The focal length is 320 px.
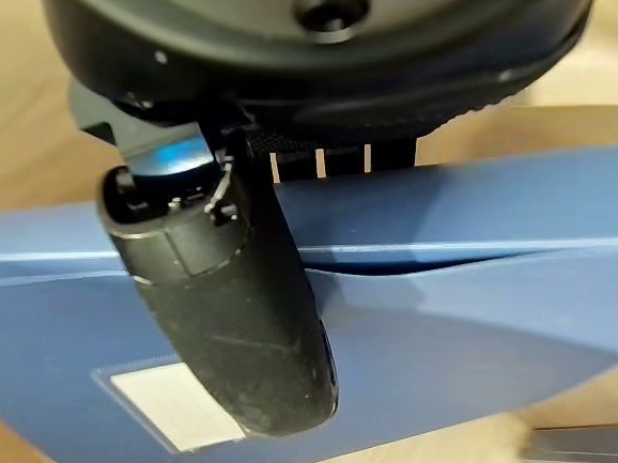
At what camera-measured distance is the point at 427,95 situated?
53 millimetres

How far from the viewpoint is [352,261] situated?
8.1cm

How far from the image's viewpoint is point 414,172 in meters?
0.09

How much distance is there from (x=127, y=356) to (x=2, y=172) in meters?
0.24

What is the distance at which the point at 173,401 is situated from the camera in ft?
0.46

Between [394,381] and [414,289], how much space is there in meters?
0.06

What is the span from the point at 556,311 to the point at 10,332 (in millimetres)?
178

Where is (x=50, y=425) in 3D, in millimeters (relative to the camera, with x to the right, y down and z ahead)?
(-117, 88, 143)

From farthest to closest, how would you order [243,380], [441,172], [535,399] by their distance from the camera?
1. [535,399]
2. [441,172]
3. [243,380]

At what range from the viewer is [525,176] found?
0.09 meters

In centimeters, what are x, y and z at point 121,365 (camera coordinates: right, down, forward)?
(-7.3, 5.2, 12.3)

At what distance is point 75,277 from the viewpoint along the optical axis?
0.307ft

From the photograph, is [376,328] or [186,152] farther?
[376,328]

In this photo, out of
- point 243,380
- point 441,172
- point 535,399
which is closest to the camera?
point 243,380

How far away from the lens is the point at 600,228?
0.266 ft

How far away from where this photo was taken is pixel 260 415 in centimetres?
7.8

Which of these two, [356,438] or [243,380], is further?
[356,438]

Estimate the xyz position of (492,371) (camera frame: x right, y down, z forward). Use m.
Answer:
(0.071, 0.054, 0.126)

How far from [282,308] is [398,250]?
1.28 inches

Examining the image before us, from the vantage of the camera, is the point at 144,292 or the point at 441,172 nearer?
the point at 144,292

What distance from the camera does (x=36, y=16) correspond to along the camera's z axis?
22.4cm

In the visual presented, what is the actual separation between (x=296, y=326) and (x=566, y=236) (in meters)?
0.07
